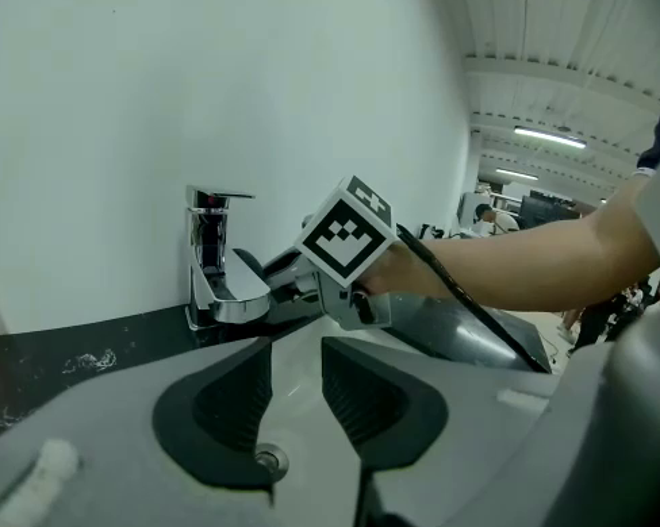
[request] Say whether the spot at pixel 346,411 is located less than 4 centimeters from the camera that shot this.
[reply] no
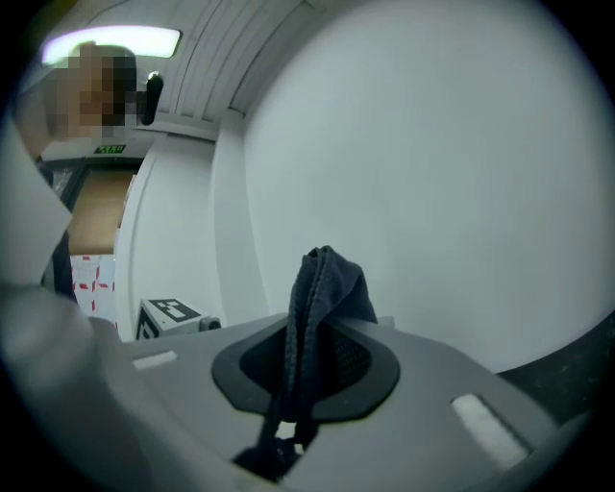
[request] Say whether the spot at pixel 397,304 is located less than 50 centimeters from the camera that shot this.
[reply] yes
